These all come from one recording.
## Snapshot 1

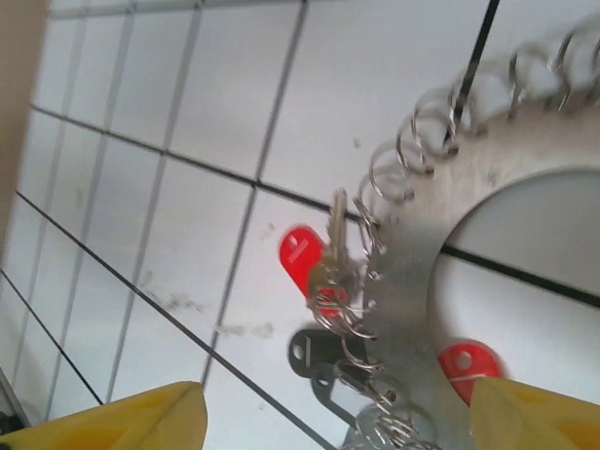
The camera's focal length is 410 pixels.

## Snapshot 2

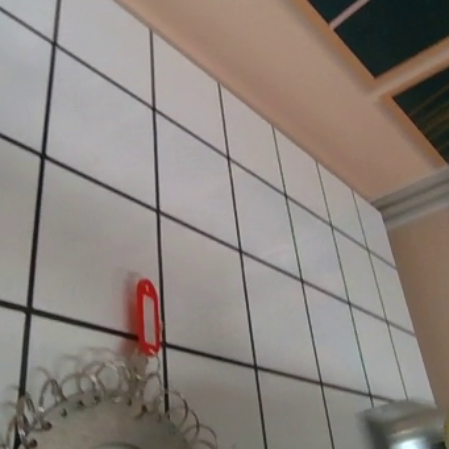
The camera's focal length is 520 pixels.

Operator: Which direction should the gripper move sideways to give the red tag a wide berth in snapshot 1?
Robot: Left
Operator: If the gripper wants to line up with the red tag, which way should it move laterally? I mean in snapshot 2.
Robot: Left
